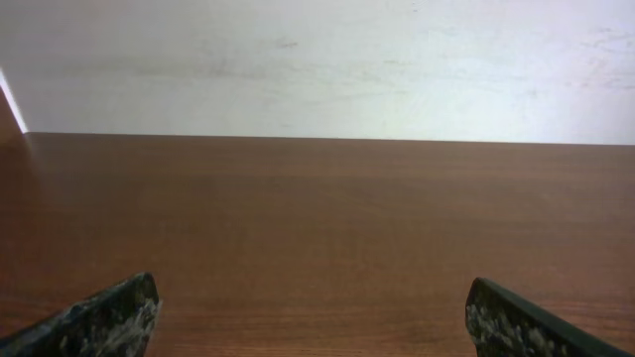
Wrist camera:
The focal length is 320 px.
Query: Find the distance between the pale wall @ (317, 59) and pixel (190, 332). I need it in centimetres.
Result: Looks like 45.8 cm.
Query: Find the distance between pixel (374, 227) and pixel (304, 207). I need it in centimetres.
Result: Looks like 9.7 cm.
Query: Find the distance between pixel (159, 52) and pixel (367, 133). I need it in centimetres.
Result: Looks like 40.1 cm.
Query: Find the distance between pixel (377, 207) and pixel (80, 217). I need it in centimetres.
Result: Looks like 37.9 cm.
